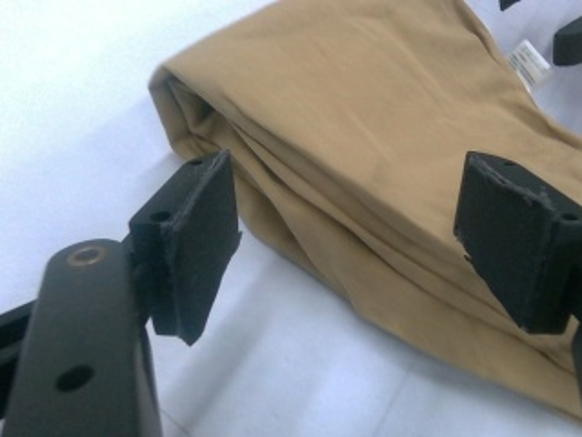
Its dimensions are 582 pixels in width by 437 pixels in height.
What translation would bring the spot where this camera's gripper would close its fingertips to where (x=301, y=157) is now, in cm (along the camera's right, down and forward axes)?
(-0.9, -1.6, 2.8)

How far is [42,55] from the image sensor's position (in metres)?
0.185

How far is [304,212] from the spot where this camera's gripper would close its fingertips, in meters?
0.035

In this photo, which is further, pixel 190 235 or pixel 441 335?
pixel 441 335

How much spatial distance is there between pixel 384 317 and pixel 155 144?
11.7 cm

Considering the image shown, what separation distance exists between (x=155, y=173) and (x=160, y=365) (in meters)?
0.075

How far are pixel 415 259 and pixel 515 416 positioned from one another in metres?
0.070

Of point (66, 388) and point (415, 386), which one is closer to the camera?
point (66, 388)

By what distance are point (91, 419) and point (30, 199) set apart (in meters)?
0.129

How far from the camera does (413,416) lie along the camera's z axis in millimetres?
135

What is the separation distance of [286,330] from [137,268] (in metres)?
0.076

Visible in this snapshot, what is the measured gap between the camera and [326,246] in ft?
0.456

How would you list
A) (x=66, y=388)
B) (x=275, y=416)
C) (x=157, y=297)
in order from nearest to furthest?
(x=66, y=388) < (x=157, y=297) < (x=275, y=416)

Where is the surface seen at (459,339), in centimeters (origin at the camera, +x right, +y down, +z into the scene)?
(6.2, 4.4, 14.0)

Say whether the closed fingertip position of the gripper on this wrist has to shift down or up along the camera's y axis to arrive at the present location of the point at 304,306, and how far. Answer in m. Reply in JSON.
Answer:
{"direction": "down", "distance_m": 0.037}

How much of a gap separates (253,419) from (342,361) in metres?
0.036

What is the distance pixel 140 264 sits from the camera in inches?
3.10

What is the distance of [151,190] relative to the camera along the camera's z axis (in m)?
0.161

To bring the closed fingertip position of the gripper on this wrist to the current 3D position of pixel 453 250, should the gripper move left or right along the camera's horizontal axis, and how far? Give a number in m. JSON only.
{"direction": "right", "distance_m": 0.041}

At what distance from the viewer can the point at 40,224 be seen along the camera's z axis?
0.147 m

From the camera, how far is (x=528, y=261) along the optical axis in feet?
0.261

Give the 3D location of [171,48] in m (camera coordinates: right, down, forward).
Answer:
(-0.059, -0.085, 0.201)

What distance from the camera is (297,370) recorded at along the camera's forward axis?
5.37 inches

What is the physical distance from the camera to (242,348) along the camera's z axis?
137 mm

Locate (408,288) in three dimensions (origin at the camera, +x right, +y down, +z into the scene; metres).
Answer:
(0.043, 0.026, 0.141)

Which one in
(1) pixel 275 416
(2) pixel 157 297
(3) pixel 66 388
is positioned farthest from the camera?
(1) pixel 275 416

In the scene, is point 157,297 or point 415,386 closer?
point 157,297
